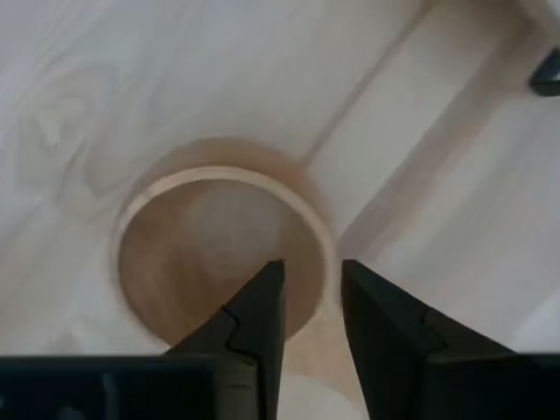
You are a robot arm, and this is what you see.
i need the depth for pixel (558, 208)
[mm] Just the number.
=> 229
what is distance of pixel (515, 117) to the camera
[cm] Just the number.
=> 21.1
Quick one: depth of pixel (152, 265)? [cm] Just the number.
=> 16.1
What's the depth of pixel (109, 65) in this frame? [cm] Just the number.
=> 18.1
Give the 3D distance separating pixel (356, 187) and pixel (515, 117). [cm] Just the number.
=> 9.8
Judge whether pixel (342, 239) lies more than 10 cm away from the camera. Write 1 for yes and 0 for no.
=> 1
